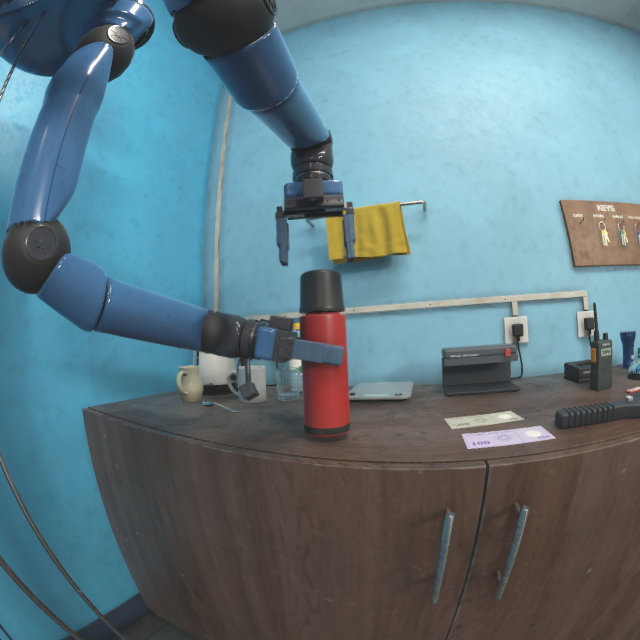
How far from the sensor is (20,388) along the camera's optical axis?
1.481 feet

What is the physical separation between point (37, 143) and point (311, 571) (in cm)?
71.7

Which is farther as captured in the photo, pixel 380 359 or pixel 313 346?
pixel 380 359

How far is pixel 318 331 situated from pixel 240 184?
3.291 ft

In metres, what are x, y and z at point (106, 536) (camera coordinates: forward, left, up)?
(0.573, 0.669, -0.679)

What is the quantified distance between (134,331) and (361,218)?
0.751m

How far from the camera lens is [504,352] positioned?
63.9cm

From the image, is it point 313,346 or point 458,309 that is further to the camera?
point 458,309

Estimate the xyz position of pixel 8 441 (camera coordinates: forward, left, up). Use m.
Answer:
(0.385, 0.764, -0.298)

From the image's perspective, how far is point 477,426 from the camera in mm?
428

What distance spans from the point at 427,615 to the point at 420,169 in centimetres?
120.4

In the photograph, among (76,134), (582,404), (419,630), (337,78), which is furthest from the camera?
(337,78)

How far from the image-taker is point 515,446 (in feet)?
1.040

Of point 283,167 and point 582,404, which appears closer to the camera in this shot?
point 582,404

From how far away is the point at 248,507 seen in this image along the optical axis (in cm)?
39.6

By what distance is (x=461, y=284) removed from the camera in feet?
2.818

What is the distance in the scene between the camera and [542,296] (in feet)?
2.466

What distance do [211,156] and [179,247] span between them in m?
0.549

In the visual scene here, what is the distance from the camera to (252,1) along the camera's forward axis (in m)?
0.138

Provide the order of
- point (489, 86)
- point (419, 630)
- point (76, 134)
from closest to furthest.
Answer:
point (76, 134)
point (419, 630)
point (489, 86)

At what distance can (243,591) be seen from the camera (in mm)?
401

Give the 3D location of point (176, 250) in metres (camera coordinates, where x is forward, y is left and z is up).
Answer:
(1.053, 0.568, 0.275)

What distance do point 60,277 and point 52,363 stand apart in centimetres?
55.5
